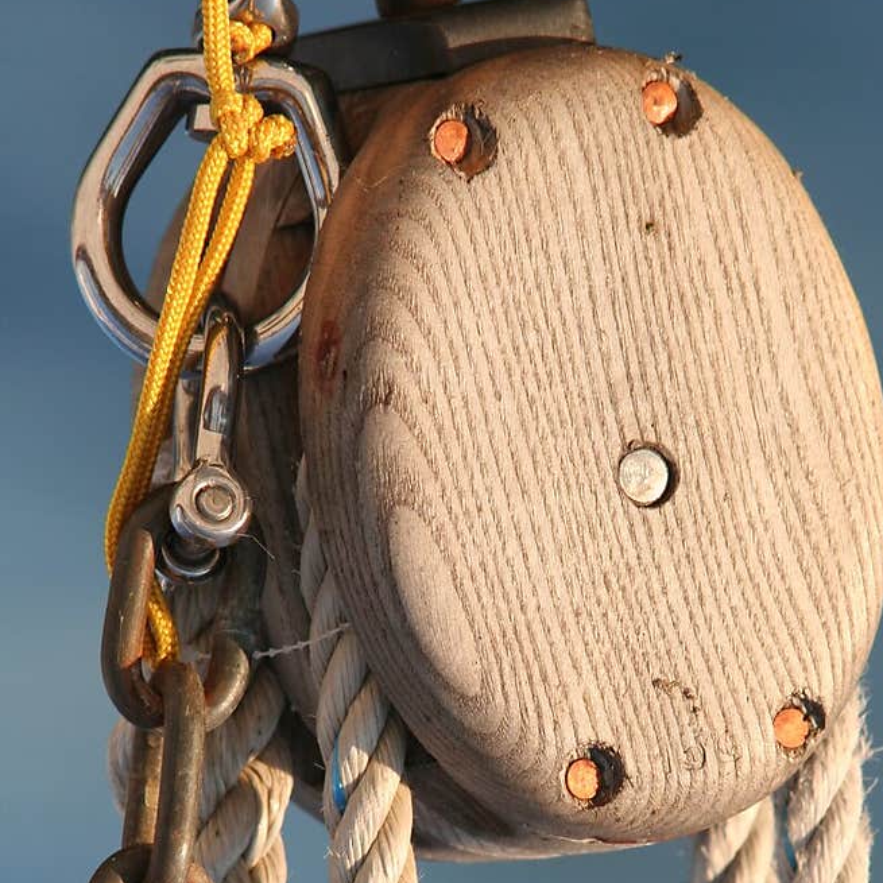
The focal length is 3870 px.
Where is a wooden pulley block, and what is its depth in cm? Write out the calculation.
Pixel: (593, 442)
Endpoints: (525, 54), (666, 836)
Apparent span = sqrt((666 - 525)**2 + (836 - 54)**2) = 795 px
Real span ~ 16.8 cm
Distance from the camera = focal length * real span / apparent span = 3870 * 16.8 / 795 = 81.8 cm
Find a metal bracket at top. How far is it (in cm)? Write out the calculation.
Pixel: (442, 37)
Endpoints: (301, 64), (585, 11)
Apparent span = sqrt((585 - 301)**2 + (64 - 11)**2) = 289 px
Real span ~ 6.3 cm
Distance from the camera = focal length * real span / apparent span = 3870 * 6.3 / 289 = 84.4 cm
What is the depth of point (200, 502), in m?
0.80
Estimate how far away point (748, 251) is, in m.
0.83
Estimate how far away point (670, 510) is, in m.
0.82
